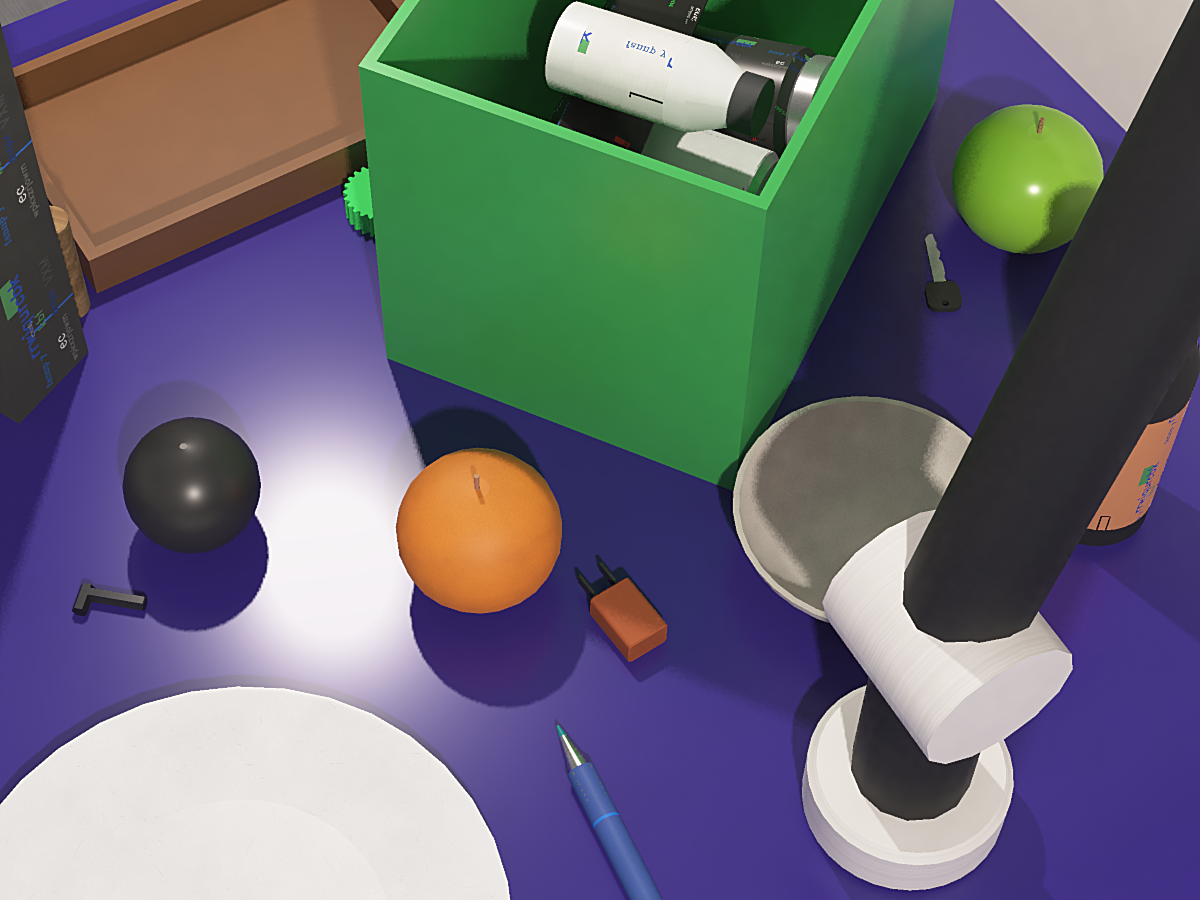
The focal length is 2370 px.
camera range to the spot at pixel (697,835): 110 centimetres
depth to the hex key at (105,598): 116 centimetres
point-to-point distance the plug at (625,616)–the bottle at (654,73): 27 centimetres
